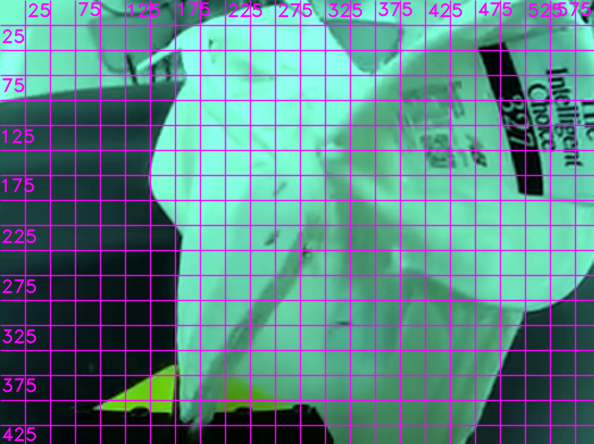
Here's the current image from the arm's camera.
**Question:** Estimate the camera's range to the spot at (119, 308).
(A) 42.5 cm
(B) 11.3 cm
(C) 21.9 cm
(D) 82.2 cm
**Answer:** (C)

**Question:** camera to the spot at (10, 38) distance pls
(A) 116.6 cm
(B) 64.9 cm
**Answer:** (A)

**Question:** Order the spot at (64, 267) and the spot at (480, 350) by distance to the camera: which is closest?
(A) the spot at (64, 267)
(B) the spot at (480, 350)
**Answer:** (B)

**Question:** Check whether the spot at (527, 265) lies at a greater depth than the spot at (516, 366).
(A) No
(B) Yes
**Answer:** (A)

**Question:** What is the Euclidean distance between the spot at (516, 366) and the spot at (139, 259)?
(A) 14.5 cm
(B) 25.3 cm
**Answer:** (B)

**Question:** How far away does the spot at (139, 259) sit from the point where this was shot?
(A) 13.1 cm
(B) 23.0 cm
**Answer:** (B)

